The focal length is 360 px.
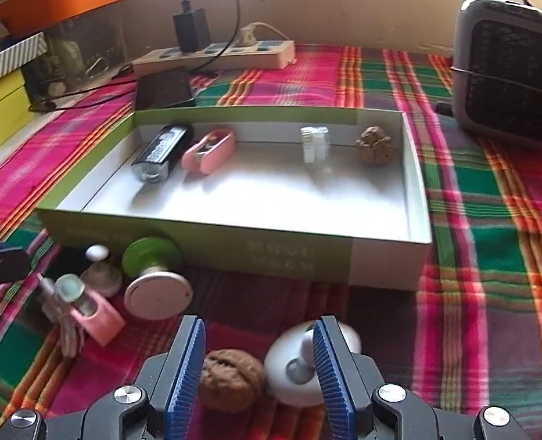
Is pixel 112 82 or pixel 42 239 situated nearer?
pixel 42 239

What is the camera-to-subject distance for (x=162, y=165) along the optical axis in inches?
10.00

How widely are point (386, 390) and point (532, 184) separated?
257 millimetres

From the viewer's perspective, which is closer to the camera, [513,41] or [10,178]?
[513,41]

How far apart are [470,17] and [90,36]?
2.002 ft

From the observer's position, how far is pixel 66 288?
0.168 m

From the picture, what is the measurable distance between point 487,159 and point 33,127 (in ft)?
1.859

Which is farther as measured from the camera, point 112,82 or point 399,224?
point 112,82

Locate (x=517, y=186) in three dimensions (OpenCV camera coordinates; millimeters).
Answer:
(195, -29, 234)

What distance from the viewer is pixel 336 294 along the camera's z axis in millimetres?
180

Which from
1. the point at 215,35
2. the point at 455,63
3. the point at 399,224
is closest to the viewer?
the point at 399,224

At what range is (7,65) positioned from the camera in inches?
14.75

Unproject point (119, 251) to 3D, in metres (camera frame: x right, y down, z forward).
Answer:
(-0.093, 0.019, 0.206)

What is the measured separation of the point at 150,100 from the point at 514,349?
1.389 ft

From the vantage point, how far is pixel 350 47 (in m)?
0.533

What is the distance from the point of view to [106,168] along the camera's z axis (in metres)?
0.277

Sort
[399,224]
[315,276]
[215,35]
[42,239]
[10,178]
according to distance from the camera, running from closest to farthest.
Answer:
[315,276], [399,224], [42,239], [10,178], [215,35]

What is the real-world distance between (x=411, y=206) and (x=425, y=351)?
3.62 inches

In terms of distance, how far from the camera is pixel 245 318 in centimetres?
17.5

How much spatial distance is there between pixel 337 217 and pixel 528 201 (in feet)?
0.510

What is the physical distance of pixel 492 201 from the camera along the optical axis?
0.736 ft

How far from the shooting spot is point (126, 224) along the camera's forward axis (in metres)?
0.187

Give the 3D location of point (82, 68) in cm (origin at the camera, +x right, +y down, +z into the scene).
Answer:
(-33.8, -28.0, 54.3)
